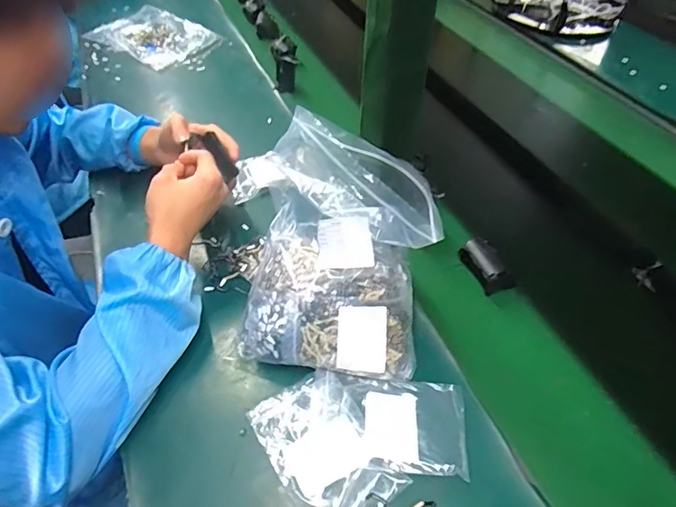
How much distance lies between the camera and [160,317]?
0.481 m

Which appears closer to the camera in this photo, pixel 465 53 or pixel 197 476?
pixel 197 476

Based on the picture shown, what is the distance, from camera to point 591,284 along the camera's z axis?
0.699 m

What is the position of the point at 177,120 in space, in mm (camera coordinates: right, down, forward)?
(-212, -176, 626)

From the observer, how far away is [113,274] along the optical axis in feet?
1.552

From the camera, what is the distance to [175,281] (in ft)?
1.609

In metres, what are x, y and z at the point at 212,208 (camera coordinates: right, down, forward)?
(-0.141, -0.050, 0.533)

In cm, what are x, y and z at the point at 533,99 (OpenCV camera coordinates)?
(47.7, -37.7, 115.4)

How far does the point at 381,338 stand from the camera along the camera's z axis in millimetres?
479

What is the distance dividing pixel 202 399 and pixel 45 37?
1.193 ft

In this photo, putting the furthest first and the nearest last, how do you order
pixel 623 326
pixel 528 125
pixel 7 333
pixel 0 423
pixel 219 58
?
1. pixel 528 125
2. pixel 219 58
3. pixel 623 326
4. pixel 7 333
5. pixel 0 423

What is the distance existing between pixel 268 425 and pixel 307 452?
4.6cm

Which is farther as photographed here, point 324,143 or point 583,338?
point 583,338

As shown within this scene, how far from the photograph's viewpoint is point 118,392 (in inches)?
17.55

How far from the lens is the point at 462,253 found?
2.017ft

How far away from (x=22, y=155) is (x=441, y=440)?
1.809ft

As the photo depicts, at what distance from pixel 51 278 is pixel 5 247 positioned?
0.550 feet

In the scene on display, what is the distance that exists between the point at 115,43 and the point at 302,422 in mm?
937

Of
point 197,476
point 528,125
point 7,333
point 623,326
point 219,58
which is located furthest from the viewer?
point 528,125

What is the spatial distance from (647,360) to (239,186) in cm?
62.5

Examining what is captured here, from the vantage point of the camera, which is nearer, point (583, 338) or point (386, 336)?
point (386, 336)

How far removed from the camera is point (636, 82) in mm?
1007

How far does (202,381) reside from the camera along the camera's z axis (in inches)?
19.62
